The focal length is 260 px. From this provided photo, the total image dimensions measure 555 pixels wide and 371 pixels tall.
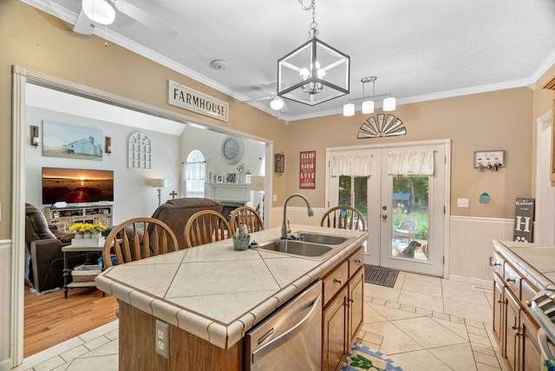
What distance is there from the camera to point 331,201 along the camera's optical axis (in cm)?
465

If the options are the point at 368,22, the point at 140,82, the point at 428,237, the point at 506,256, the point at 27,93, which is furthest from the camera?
the point at 27,93

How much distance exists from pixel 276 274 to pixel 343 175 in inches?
139

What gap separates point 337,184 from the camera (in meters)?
4.62

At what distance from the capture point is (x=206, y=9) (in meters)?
2.06

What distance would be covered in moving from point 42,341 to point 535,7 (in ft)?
15.5

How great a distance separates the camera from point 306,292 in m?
1.24

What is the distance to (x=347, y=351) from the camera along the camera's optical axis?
1.90 metres

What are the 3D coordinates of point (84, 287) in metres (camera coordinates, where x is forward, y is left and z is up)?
(3.06, 2.25, -1.18)

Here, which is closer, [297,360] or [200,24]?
[297,360]

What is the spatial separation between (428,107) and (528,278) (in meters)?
3.08

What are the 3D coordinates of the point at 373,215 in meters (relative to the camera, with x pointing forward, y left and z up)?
(4.27, -1.56, -0.49)

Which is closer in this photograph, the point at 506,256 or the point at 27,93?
the point at 506,256

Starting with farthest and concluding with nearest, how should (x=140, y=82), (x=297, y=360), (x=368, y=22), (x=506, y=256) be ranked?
(x=140, y=82) → (x=368, y=22) → (x=506, y=256) → (x=297, y=360)

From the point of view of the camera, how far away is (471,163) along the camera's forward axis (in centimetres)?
359

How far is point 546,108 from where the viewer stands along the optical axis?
286 centimetres

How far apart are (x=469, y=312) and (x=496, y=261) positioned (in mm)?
1049

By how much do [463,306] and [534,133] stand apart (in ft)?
7.40

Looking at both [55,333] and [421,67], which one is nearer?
[55,333]

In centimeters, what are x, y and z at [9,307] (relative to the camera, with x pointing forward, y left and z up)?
(188, 192, -87)

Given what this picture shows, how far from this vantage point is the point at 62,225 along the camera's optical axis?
5.88 metres

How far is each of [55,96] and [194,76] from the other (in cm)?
452

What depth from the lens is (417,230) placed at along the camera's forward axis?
13.1 ft
